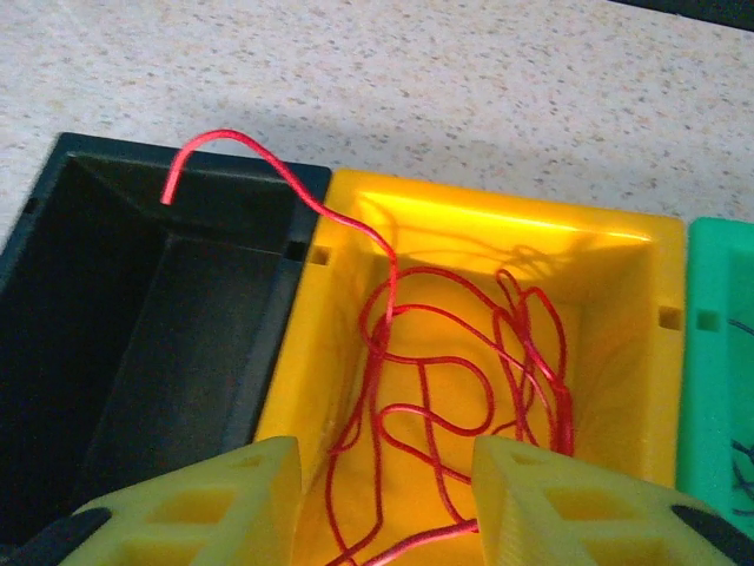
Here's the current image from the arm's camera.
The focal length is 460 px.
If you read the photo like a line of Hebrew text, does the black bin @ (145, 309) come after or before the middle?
after

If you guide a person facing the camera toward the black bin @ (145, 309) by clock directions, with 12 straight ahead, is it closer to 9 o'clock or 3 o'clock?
3 o'clock

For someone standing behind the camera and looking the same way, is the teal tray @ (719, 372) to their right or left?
right

